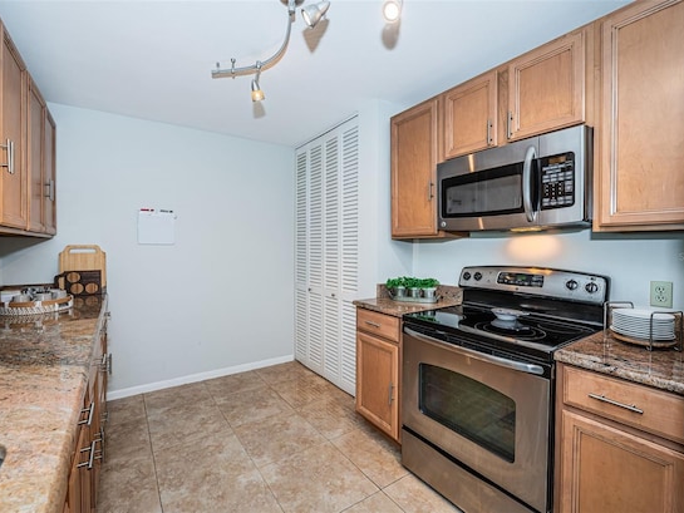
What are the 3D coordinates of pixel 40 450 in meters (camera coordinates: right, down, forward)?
(-0.60, 0.39, 0.64)

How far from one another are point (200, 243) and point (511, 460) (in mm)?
2820

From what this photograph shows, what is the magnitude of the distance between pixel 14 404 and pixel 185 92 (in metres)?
2.20

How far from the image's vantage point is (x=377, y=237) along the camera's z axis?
2600mm

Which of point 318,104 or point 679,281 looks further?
point 318,104

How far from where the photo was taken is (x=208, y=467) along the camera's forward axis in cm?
197

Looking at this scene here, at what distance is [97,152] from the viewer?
2.66 metres

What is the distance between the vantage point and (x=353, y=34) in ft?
5.91

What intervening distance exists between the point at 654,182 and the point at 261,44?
1.93m

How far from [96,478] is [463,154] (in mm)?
2488

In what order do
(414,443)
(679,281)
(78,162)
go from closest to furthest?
(679,281)
(414,443)
(78,162)

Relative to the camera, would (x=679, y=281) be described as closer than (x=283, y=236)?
Yes

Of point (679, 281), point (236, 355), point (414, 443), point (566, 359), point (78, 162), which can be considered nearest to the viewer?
point (566, 359)

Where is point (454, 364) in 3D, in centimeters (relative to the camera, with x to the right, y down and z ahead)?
(55, 53, 173)

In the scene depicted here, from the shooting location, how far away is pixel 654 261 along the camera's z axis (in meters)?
1.70

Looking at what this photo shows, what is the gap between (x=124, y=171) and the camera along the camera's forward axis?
278 centimetres

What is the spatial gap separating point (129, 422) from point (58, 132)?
2.26m

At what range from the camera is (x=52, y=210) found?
7.64ft

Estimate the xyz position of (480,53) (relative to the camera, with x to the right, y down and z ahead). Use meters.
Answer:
(0.77, -1.15, 2.00)

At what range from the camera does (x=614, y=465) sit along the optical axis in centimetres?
127

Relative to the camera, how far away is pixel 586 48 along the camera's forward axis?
160cm

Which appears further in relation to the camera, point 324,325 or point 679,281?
point 324,325

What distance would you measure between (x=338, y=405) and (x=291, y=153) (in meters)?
2.55
